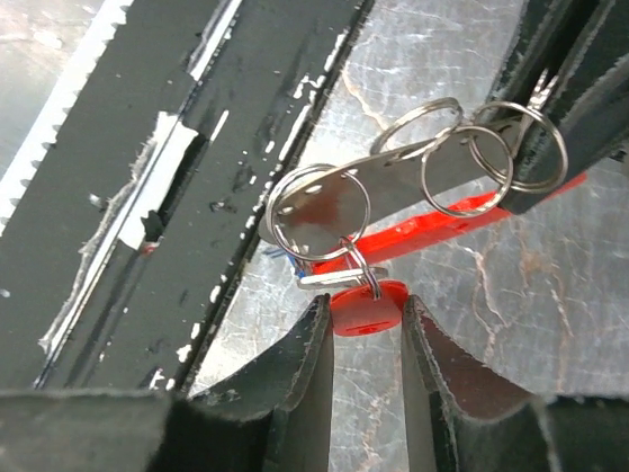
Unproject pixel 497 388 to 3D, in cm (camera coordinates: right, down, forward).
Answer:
(3.0, 2.5, 7.5)

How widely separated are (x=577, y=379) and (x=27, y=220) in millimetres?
295

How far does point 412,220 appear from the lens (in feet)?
0.543

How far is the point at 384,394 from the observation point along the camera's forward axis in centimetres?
24.2

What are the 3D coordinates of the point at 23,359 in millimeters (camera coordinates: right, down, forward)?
(-142, 61, 256)

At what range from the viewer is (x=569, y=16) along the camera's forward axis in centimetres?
8.8

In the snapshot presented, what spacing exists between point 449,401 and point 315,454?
0.036 m

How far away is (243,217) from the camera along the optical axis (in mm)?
262

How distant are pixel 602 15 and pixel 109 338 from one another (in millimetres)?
251

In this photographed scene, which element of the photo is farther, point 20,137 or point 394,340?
point 20,137

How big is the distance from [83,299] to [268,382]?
20.8 cm

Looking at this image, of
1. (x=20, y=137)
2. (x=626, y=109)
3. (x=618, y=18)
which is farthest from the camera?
(x=20, y=137)

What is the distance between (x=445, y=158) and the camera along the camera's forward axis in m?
0.110

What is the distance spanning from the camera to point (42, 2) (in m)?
0.286

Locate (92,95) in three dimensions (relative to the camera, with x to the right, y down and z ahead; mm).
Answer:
(-116, -75, 276)

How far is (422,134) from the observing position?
26.2cm

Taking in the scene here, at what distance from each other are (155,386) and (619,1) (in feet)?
0.806

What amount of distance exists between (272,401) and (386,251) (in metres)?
0.103

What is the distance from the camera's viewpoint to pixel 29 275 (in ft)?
0.861

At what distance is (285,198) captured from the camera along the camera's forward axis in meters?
0.109

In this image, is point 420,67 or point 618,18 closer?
point 618,18

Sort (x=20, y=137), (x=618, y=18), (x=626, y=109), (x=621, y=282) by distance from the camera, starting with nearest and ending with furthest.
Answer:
(x=618, y=18) < (x=626, y=109) < (x=621, y=282) < (x=20, y=137)

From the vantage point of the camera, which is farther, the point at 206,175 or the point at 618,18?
the point at 206,175
